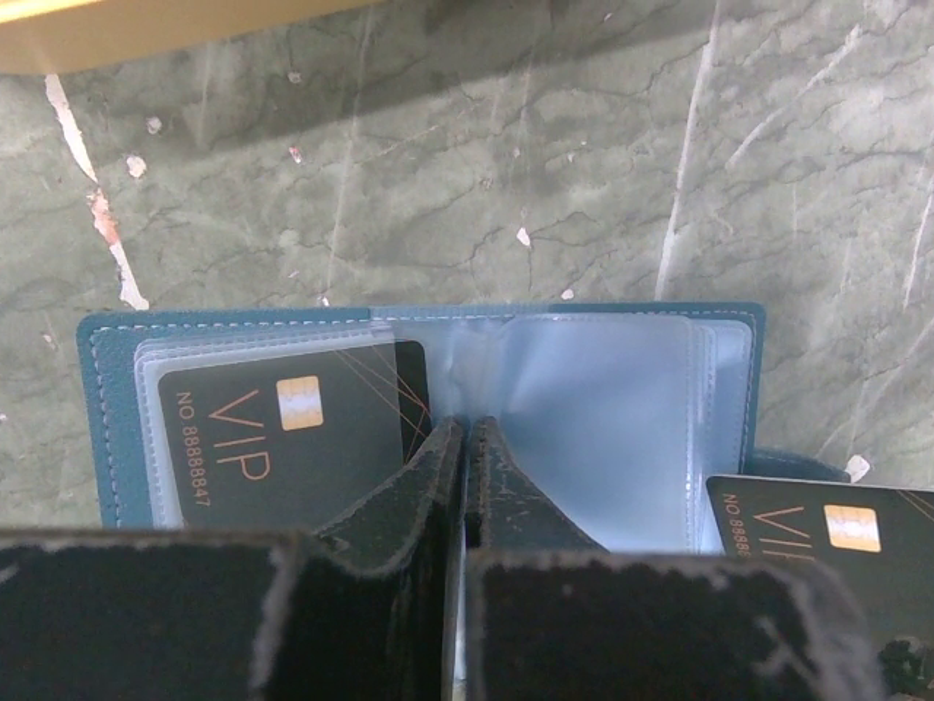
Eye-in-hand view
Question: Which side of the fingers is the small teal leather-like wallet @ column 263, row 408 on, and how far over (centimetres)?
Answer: It comes to 4.2 centimetres to the left.

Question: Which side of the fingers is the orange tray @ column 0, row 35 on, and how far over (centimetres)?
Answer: It comes to 6.1 centimetres to the left.

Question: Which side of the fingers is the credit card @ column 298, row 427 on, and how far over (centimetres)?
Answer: It comes to 3.6 centimetres to the left.

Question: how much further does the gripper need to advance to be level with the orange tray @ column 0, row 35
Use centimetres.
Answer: Still 0.6 centimetres.

